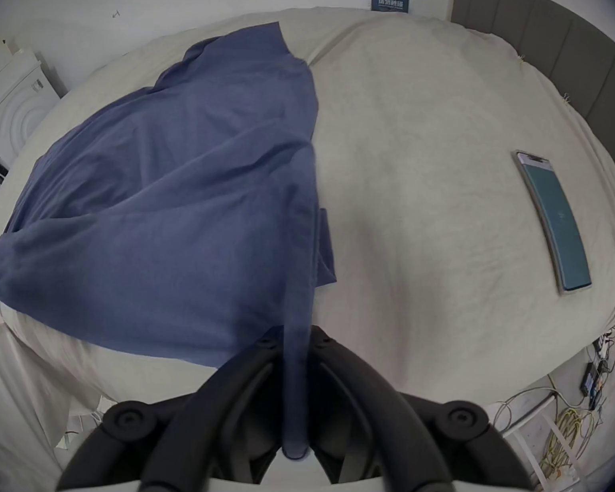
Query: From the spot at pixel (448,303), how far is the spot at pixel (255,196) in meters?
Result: 0.156m
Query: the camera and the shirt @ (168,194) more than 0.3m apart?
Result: no
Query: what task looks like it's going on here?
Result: folding or handling cloth
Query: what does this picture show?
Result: a black gripper is holding the edge of a blue piece of fabric on a pale sheet-covered surface, with a phone lying off to the right.
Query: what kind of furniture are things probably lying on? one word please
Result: bed
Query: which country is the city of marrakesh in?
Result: morocco
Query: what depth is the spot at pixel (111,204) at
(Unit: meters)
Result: 0.173m
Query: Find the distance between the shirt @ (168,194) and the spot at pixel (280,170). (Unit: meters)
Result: 0.098m
